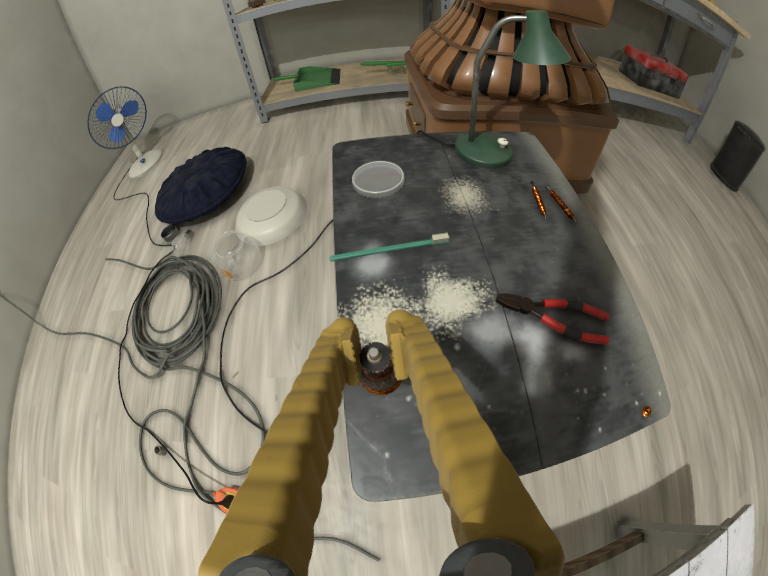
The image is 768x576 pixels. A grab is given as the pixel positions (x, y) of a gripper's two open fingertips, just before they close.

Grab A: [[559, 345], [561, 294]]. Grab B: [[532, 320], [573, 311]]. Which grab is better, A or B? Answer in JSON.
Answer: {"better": "A", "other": "finger_hits_object"}

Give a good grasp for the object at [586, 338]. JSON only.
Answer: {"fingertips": [[552, 338], [554, 294]]}

